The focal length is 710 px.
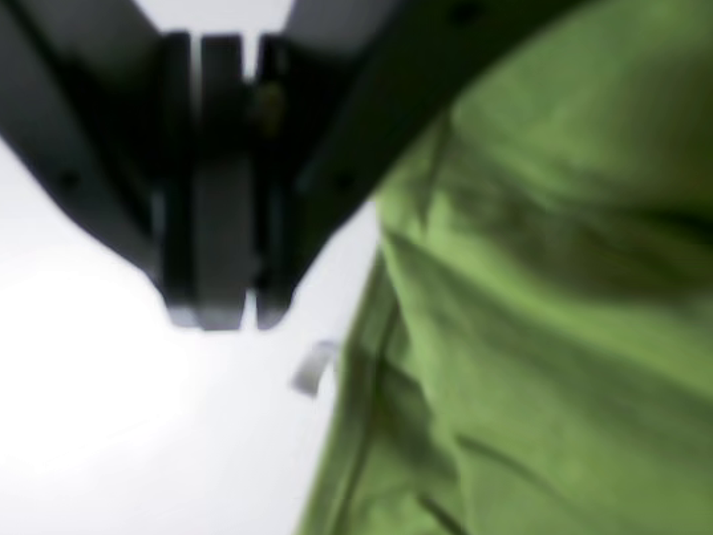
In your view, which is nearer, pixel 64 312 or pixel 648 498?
pixel 648 498

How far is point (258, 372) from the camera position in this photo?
7.26 inches

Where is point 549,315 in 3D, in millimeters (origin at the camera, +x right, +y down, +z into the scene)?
(39, 9, 160)

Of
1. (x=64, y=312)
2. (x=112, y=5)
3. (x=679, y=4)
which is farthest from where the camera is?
(x=64, y=312)

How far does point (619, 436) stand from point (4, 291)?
169 mm

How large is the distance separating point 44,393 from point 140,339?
3.7 centimetres

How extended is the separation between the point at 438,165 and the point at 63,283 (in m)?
0.116

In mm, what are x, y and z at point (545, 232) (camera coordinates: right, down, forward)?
(39, -8, 162)

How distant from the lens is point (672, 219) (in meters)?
0.159

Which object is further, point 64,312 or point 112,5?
point 64,312

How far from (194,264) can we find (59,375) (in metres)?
0.127

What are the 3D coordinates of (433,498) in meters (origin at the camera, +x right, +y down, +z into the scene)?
(0.016, 0.050, 0.166)

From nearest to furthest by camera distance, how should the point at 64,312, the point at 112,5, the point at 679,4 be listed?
the point at 112,5 < the point at 679,4 < the point at 64,312

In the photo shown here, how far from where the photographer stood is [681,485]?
156 millimetres

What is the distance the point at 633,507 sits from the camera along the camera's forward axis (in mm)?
157

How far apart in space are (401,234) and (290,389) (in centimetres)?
4.9

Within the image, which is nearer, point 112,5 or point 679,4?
point 112,5

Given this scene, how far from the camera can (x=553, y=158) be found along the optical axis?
0.532 ft

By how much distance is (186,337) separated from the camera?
190 mm

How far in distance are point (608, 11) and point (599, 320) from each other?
0.208 feet

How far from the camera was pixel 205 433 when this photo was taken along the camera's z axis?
0.187 meters

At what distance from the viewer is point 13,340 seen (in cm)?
20.6

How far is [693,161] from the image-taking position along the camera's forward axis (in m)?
0.157
